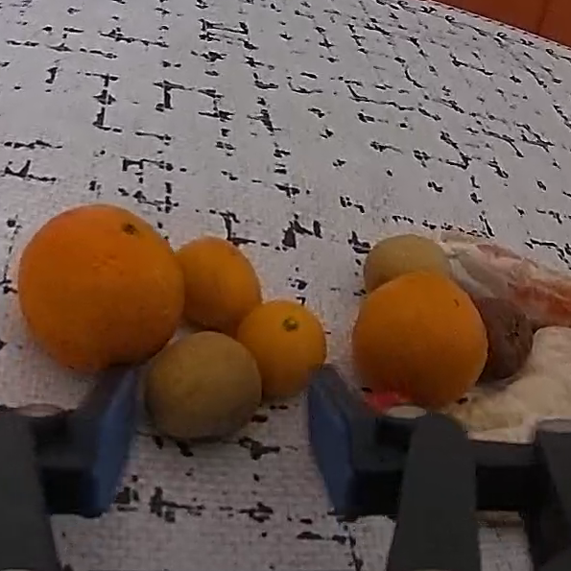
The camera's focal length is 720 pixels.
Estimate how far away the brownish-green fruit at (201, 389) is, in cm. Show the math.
Physical size ≈ 2.5 cm
Edge pixels: (199, 331), (204, 439)
Size in the image = √((204 − 199)² + (439 − 331)²) = 108 px
Depth = focal length × physical size / size in the image = 720 × 2.5 / 108 = 16.7 cm
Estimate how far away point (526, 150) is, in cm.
33.0
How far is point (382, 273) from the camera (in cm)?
21.3
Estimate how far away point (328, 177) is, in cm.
26.0
